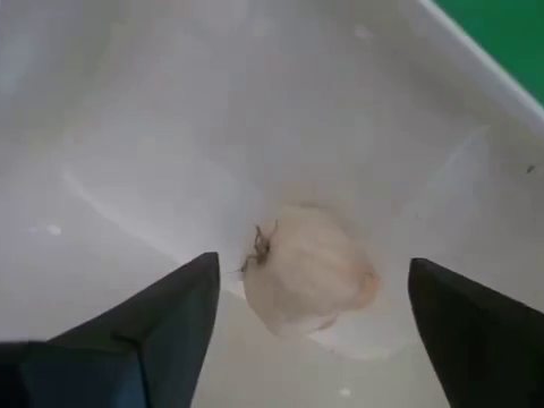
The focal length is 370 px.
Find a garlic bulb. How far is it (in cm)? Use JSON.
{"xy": [311, 277], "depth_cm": 13.7}
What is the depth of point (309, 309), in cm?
13.9
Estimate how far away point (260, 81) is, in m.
0.126
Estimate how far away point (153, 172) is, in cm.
14.7
